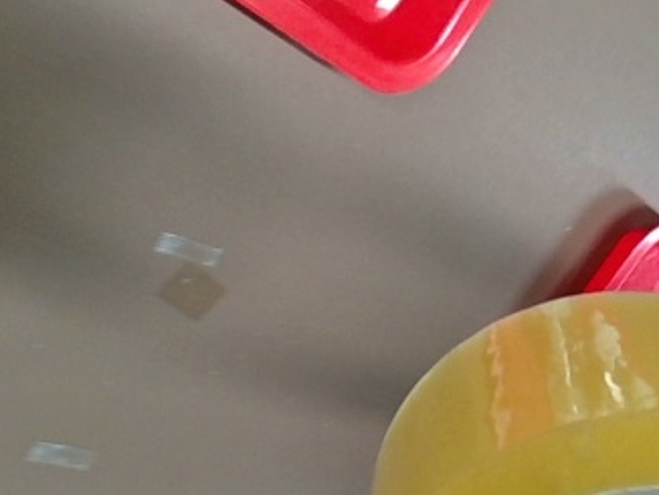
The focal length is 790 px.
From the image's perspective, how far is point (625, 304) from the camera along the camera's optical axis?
14.5 cm

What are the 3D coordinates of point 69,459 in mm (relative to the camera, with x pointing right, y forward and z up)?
(-137, 430, -113)

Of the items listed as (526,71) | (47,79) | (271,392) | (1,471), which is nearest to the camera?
(47,79)

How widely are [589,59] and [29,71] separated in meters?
0.301

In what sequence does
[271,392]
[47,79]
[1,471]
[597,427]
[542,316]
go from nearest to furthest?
[597,427] → [542,316] → [47,79] → [1,471] → [271,392]

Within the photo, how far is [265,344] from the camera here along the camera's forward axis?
455mm

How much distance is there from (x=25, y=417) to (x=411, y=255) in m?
0.224

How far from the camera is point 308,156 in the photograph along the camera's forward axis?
0.406 m

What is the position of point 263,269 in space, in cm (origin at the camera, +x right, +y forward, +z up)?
(-3.4, 42.8, -1.3)

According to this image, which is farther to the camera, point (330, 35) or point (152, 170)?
point (152, 170)

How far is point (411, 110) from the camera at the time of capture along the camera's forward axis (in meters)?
0.419

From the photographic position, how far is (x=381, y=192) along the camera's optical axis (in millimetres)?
438

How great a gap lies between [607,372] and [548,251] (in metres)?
0.423

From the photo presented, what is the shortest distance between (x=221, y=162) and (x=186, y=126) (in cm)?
2.5

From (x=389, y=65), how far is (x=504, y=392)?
0.845ft

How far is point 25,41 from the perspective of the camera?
1.062 ft

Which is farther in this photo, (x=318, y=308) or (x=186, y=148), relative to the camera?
(x=318, y=308)

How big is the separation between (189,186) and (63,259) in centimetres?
6.4

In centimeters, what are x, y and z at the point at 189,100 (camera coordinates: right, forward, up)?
(-6.0, 36.3, 6.3)

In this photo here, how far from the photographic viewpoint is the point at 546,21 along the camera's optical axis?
431 mm

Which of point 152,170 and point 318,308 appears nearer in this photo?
point 152,170

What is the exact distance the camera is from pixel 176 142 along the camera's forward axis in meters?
0.370

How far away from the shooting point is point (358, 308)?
18.64 inches
